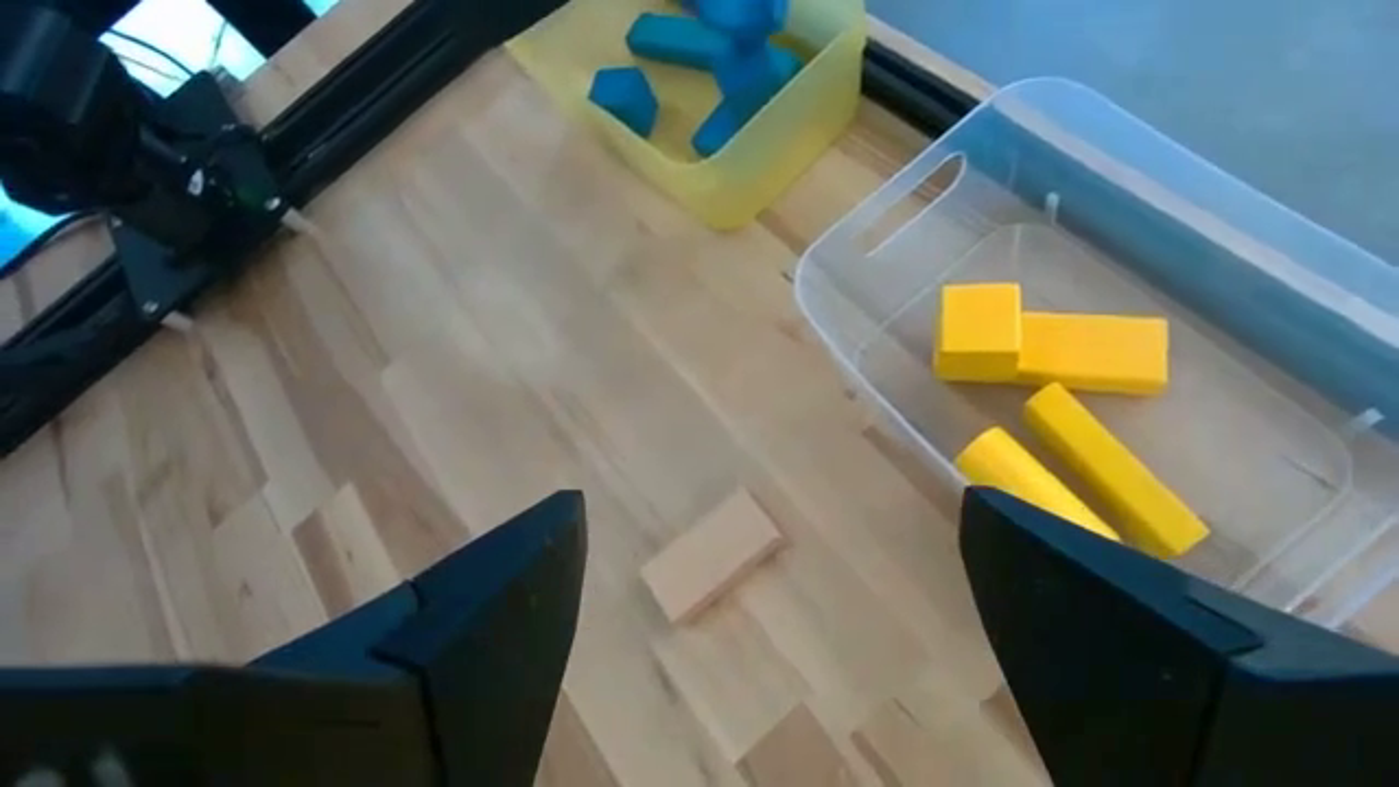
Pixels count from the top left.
Operator: Any idea how wide the plain wood block near <711, 554> is, in cm?
Robot: 3.2 cm.
Operator: How far does the plain wood block near <711, 554> extend at its longest, in cm?
Robot: 6.3 cm.
Operator: So how far away from us is the plain wood block near <711, 554> in this picture, in cm?
Robot: 31.4 cm.
